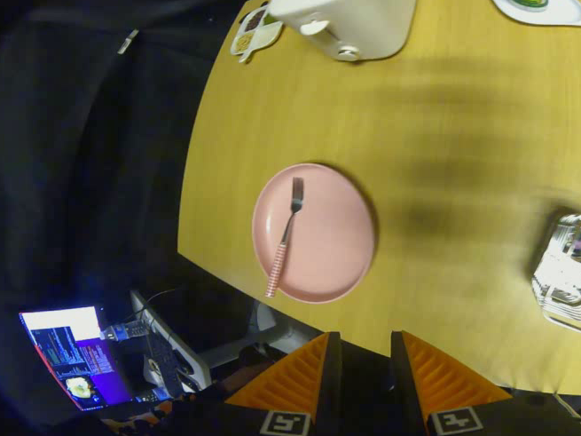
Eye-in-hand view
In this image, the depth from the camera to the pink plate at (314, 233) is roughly 42cm.
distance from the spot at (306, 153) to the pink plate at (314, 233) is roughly 14cm
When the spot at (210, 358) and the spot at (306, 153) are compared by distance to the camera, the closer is the spot at (306, 153).
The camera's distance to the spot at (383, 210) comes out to 35cm.
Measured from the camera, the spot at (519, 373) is 22cm away.
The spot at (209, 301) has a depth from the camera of 124cm.
